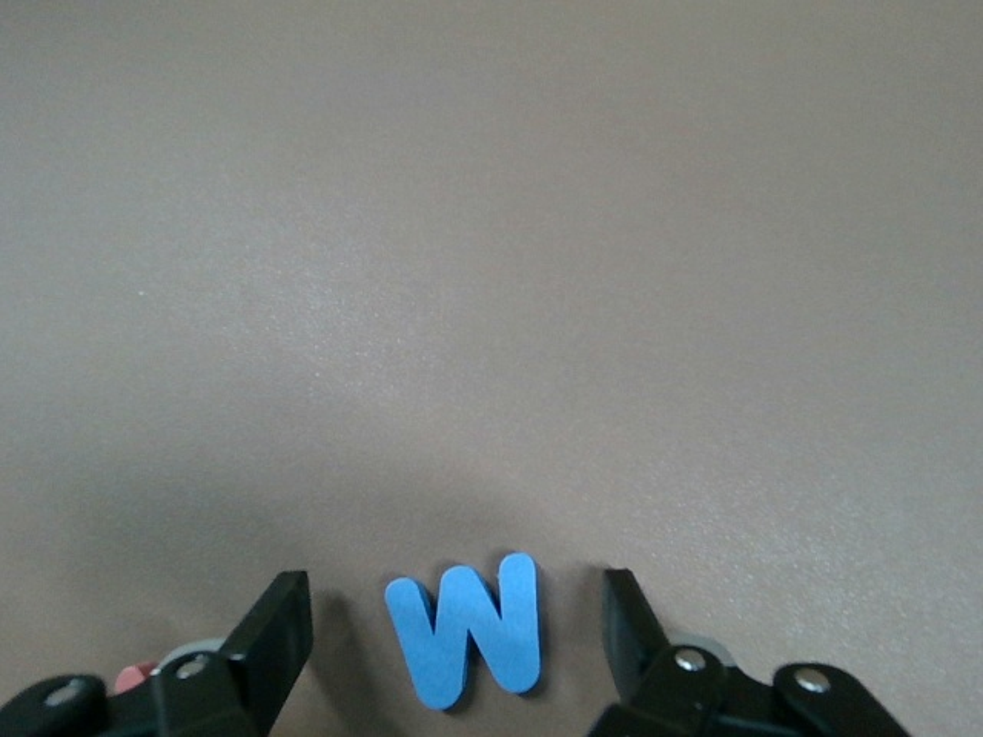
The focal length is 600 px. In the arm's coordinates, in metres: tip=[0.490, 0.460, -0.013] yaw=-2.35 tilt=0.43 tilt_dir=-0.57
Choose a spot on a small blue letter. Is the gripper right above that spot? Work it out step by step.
Small blue letter: at (507, 637)
Going straight down, the gripper lands at: (455, 587)
Gap right in the image: about 0.015 m
Gap up in the image: about -0.011 m
Image right, in the arm's axes = (cos(yaw), sin(yaw)) = (cos(-2.35), sin(-2.35)) = (-0.703, -0.711)
Image up, in the arm's axes = (-sin(yaw), cos(yaw)) = (0.711, -0.703)
Move = gap right * image right + gap up * image up = 0.015 * (-0.703, -0.711) + (-0.011) * (0.711, -0.703) = (-0.018, -0.003) m
Goal = tip + move = (0.490, 0.460) + (-0.018, -0.003) = (0.472, 0.457) m
Distance to move = sqrt((-0.018)^2 + (-0.003)^2) = 0.018 m
Lined up (within 0.02 m)? 0.018 < 0.02, so yes
